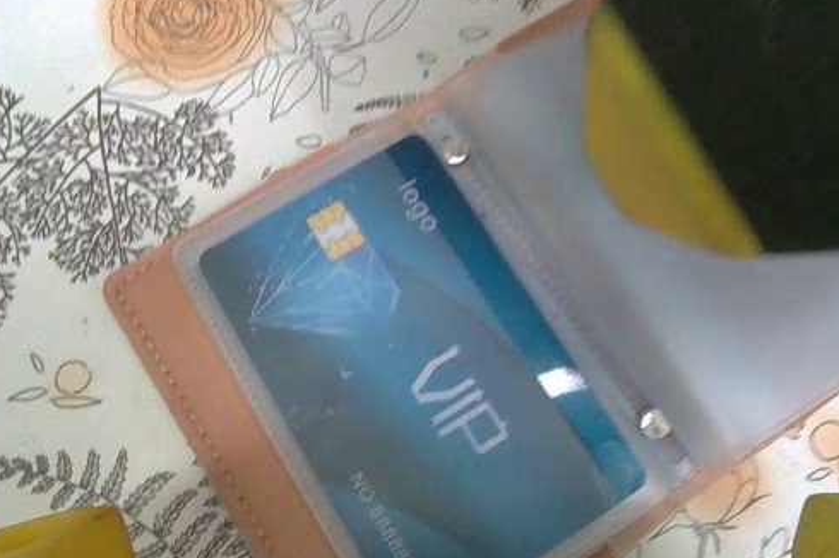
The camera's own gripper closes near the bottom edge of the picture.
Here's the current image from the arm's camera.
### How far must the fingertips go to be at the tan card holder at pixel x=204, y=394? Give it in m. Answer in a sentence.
It's 0.066 metres.

